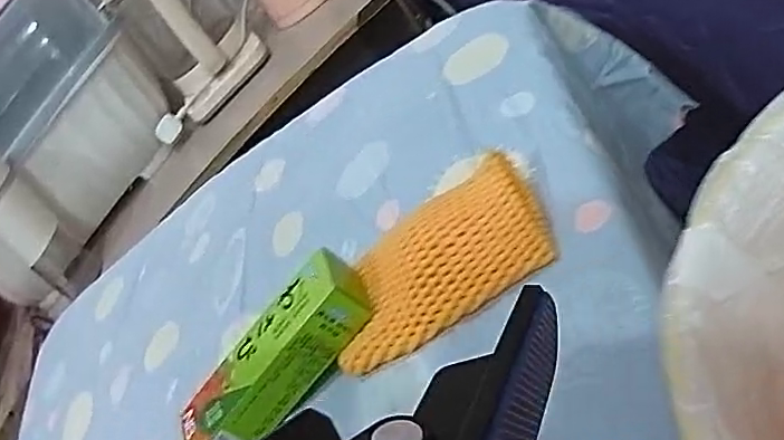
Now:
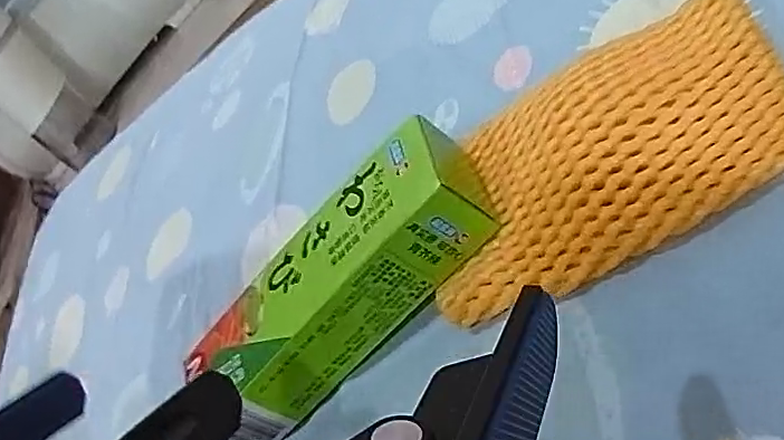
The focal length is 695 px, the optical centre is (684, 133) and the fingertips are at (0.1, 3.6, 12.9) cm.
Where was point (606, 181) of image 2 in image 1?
[427, 282]
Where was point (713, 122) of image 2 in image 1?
[486, 243]
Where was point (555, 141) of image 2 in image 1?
[401, 259]
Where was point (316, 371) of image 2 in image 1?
[268, 409]
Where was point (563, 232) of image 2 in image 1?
[406, 314]
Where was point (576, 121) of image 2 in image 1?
[412, 246]
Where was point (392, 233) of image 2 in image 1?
[309, 318]
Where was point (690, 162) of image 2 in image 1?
[473, 268]
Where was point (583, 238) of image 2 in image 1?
[416, 317]
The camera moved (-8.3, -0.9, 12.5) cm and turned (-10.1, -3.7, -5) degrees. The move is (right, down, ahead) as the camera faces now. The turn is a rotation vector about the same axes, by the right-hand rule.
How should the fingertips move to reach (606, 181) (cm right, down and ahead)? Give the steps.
Same point in image 1: (427, 282)
Lens distortion: too large to triangulate
Estimated depth ~ 19.9 cm
Right of the camera = (x - centre x) * depth / focal length = (606 - 684) * 19.9 / 695 = -2.2 cm
Down from the camera = (y - centre y) * depth / focal length = (181 - 133) * 19.9 / 695 = 1.4 cm
From the fingertips = (right, down, depth) - fingertips = (-2.2, 1.4, 19.9) - (0.1, 3.6, 12.9) = (-2.3, -2.2, 7.0) cm
Between the fingers? no
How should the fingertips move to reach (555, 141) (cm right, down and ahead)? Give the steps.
Same point in image 1: (401, 259)
Lens distortion: too large to triangulate
Estimated depth ~ 20.9 cm
Right of the camera = (x - centre x) * depth / focal length = (555 - 684) * 20.9 / 695 = -3.9 cm
Down from the camera = (y - centre y) * depth / focal length = (141 - 133) * 20.9 / 695 = 0.2 cm
From the fingertips = (right, down, depth) - fingertips = (-3.9, 0.2, 20.9) - (0.1, 3.6, 12.9) = (-4.0, -3.4, 8.0) cm
Between the fingers? no
